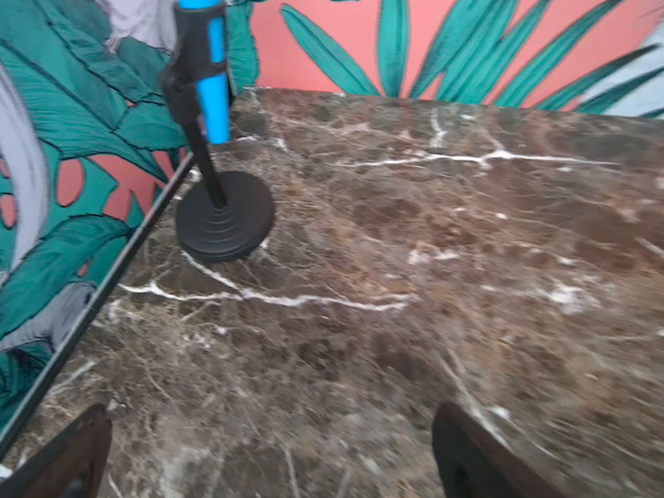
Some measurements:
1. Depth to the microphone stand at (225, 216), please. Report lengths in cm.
approximately 33.3 centimetres
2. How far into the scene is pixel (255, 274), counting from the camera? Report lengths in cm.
approximately 32.2 centimetres
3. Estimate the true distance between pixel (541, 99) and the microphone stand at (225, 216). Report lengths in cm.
approximately 40.7 centimetres
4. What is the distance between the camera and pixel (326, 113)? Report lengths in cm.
approximately 45.6 centimetres
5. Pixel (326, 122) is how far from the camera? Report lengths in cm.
approximately 44.4 centimetres
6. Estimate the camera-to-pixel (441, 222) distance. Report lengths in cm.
approximately 35.8 centimetres
